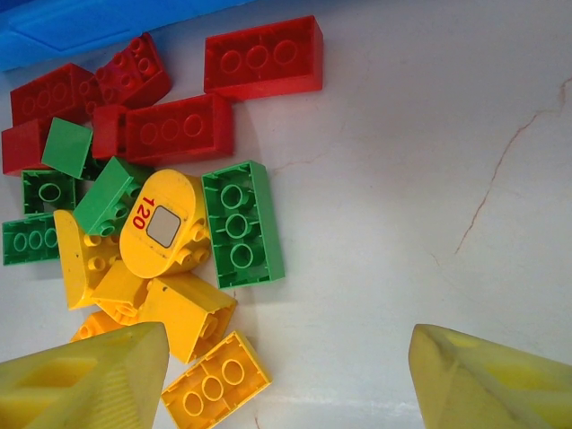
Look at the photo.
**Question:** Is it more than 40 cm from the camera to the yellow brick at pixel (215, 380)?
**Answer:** no

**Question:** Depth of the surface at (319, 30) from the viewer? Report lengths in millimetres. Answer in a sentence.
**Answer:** Along the camera's viewing axis, the surface at (319, 30) is 185 mm out.

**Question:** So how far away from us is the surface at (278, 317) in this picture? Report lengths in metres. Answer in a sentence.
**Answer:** Looking through the camera, the surface at (278, 317) is about 0.198 m away.

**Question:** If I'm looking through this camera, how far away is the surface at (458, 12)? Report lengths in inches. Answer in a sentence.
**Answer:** The estimated depth of the surface at (458, 12) from the camera is 6.8 in.

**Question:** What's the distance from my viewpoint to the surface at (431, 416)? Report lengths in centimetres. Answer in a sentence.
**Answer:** The z-distance from the camera to the surface at (431, 416) is 8.2 cm.

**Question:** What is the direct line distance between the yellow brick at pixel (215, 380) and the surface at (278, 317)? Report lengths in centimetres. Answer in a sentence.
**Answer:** The segment joining the yellow brick at pixel (215, 380) and the surface at (278, 317) has a length of 4.7 cm.

